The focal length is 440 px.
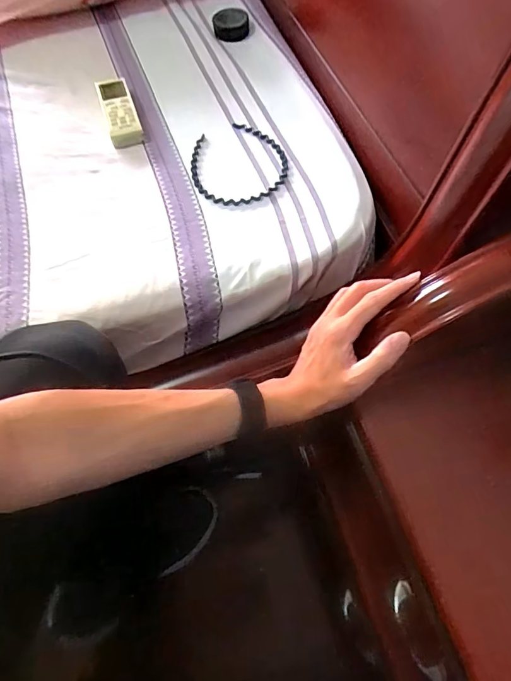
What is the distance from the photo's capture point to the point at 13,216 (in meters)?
0.55

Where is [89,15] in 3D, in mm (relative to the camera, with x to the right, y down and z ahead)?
(-286, -562, 764)

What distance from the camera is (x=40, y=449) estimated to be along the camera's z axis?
1.011ft

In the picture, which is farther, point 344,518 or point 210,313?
point 344,518

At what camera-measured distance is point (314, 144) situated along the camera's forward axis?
1038 mm

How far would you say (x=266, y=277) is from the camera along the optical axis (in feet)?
1.58

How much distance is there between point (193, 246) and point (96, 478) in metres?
0.28

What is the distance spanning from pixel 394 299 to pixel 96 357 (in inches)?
11.10

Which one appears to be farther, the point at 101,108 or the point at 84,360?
the point at 101,108

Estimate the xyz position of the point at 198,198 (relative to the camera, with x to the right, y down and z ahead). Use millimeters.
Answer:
(-71, -176, 547)

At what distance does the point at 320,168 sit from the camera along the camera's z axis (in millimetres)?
1113

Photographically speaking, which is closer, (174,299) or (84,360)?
(84,360)

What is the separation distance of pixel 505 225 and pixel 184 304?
328 millimetres

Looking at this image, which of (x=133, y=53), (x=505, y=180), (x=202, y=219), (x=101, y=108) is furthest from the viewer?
(x=133, y=53)

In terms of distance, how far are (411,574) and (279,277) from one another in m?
0.42

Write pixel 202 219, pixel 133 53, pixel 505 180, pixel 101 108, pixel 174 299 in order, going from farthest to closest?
pixel 133 53, pixel 101 108, pixel 202 219, pixel 174 299, pixel 505 180

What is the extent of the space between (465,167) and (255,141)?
295 millimetres

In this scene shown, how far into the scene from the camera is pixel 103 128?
1.986 feet

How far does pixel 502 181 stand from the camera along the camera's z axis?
14.43 inches

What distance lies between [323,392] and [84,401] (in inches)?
8.18

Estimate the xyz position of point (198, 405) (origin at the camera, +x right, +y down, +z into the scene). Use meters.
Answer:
(-0.049, 0.055, 0.379)

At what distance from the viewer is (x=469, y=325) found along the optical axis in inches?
17.98

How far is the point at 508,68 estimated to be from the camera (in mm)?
341
